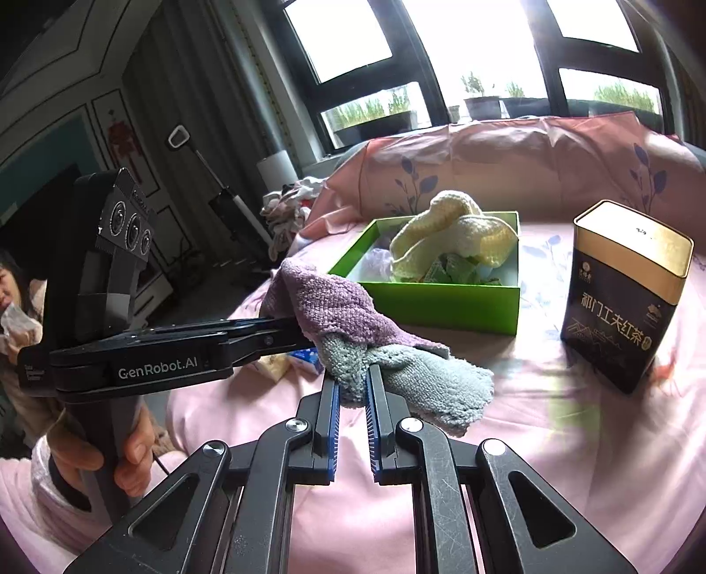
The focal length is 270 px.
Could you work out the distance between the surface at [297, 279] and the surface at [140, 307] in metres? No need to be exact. It comes to 2.2 m.
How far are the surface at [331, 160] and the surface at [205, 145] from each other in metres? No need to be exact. roughly 1.0 m
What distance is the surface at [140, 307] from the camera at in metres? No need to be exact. Estimated at 1.6 m.
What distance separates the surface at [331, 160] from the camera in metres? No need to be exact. 1.3 m from the camera.
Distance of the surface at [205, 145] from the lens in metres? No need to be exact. I'd say 1.4 m.
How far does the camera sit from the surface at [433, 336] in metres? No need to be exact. 0.3 m from the camera.
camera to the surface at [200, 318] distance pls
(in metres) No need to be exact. It's about 1.6 m away.
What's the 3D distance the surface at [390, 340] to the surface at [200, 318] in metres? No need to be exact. Just about 1.8 m.
